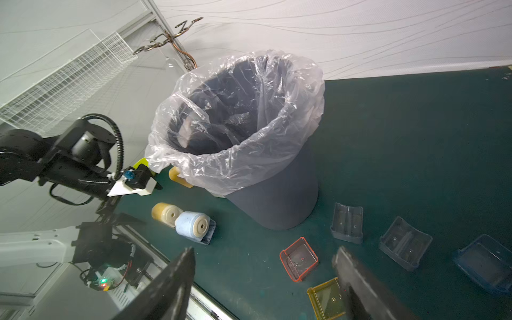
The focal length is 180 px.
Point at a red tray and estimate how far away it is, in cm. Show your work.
Location: (299, 259)
Endpoints: (285, 270), (313, 250)
Apparent size = sqrt((313 - 285)^2 + (270 - 250)^2) = 34 px
Actual size ≈ 6.8 cm
Depth = focal length * actual size / apparent size = 180 * 6.8 / 34 = 36.0 cm
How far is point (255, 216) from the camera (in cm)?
36.2
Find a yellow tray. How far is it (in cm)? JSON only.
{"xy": [325, 302], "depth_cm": 31.8}
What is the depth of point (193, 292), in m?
0.411
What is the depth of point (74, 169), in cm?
35.4
